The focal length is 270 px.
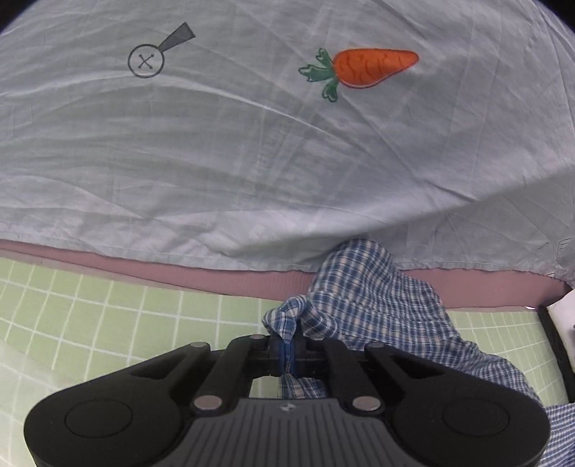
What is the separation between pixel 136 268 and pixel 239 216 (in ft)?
0.370

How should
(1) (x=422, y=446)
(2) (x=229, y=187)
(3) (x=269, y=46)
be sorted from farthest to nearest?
(2) (x=229, y=187) → (3) (x=269, y=46) → (1) (x=422, y=446)

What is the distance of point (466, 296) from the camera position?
308mm

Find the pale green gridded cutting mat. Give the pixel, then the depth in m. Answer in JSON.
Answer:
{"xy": [107, 316], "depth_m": 0.208}

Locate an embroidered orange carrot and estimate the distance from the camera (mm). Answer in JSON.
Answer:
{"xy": [373, 66], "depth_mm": 112}

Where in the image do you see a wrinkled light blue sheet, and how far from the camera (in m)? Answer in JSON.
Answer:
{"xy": [234, 161], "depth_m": 0.163}

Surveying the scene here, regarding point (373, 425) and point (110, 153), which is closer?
point (373, 425)

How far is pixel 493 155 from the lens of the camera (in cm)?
14.6

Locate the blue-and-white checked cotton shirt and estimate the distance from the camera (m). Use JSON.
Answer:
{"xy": [373, 298], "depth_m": 0.228}

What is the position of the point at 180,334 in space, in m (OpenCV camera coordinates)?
(-0.094, 0.064, 0.220)

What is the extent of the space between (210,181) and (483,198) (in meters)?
0.214

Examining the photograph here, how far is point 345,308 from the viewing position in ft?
0.695

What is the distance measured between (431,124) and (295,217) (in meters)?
0.117

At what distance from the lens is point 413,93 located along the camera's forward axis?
122 millimetres

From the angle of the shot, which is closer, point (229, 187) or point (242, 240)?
point (229, 187)

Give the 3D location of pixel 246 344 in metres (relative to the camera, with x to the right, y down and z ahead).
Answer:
(-0.015, 0.031, 0.099)

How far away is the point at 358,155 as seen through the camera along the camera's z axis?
157 millimetres

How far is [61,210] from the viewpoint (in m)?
0.178

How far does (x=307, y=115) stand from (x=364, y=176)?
0.058m

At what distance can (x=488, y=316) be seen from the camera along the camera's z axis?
33.6cm

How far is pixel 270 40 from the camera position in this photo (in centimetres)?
10.3
